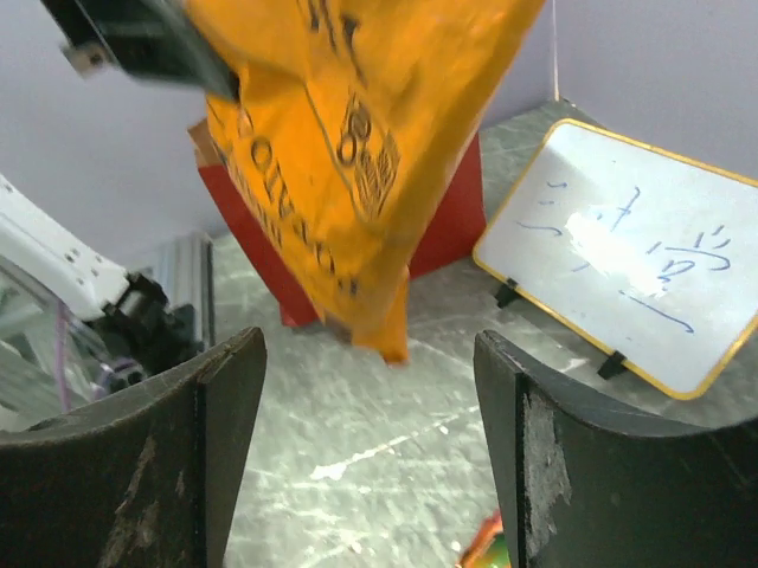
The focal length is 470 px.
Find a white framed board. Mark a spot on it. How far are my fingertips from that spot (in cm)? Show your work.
Where the fingertips would meet: at (378, 333), depth ≈ 14.9 cm
White framed board: at (628, 237), depth ≈ 49.7 cm
Ahead = object depth - fingertip depth = 49.7 - 14.9 = 34.8 cm
Right of the fingertips ≈ 26.1 cm
Down from the fingertips ≈ -6.3 cm
Straight-line distance = sqrt(ahead^2 + right^2 + down^2) = sqrt(34.8^2 + 26.1^2 + (-6.3)^2) = 44.0 cm
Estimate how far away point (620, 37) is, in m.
0.677
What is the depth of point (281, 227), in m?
0.171
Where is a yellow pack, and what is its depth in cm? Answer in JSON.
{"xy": [351, 127], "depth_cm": 12.4}
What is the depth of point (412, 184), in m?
0.104
